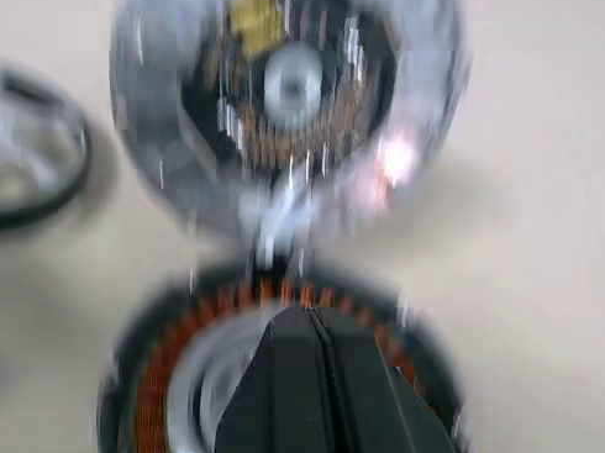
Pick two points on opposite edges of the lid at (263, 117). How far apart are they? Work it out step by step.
Physical size ≈ 9.3 cm
Opposite edges: (115, 117), (451, 117)
Apparent size = 451 - 115 = 336 px
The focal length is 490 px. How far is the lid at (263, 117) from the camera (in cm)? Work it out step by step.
Depth = focal length · physical size / apparent size = 490 · 9.3 / 336 = 13.6 cm
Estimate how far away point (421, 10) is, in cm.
12.4
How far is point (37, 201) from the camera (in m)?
0.169
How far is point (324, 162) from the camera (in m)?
0.143
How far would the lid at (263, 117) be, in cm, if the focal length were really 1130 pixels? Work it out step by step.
Depth = focal length · physical size / apparent size = 1130 · 9.3 / 336 = 31.3 cm
